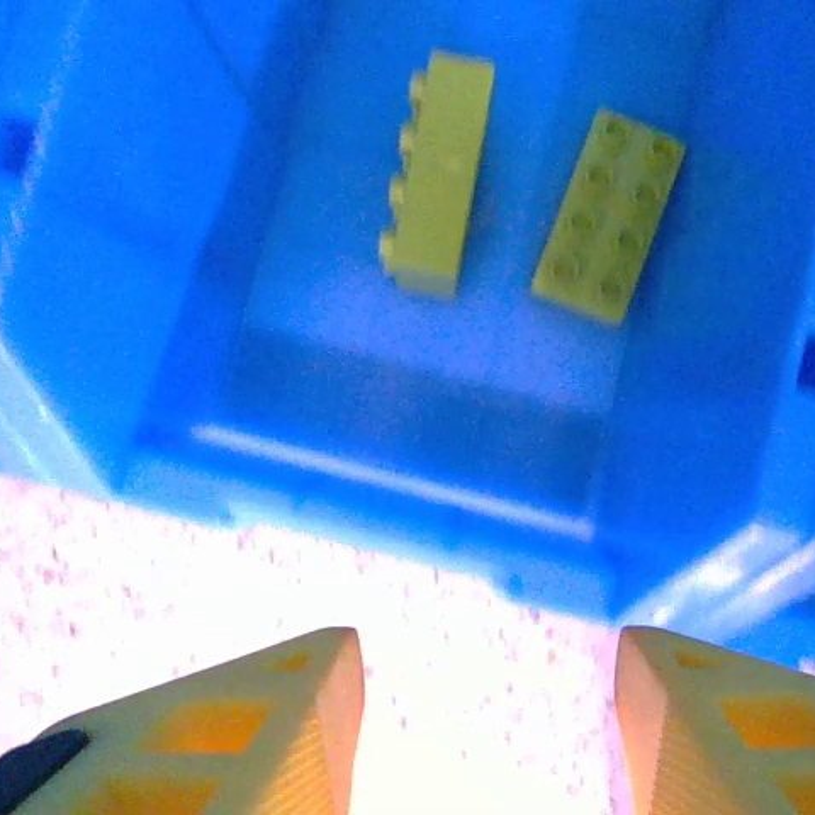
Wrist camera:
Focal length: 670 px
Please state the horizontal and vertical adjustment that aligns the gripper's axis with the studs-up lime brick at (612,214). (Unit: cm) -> 4.1 centimeters right and 3.5 centimeters up
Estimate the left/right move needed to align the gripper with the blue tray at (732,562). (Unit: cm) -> 4.6 centimeters right
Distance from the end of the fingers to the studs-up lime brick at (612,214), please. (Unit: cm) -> 16.3 centimeters
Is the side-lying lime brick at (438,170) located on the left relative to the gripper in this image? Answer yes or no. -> Yes
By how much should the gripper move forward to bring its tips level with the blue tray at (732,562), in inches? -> 1.3 inches
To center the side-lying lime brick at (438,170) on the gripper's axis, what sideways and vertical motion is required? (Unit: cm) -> 1.4 centimeters left and 5.0 centimeters up
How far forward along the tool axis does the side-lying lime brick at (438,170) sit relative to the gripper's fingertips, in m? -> 0.137 meters
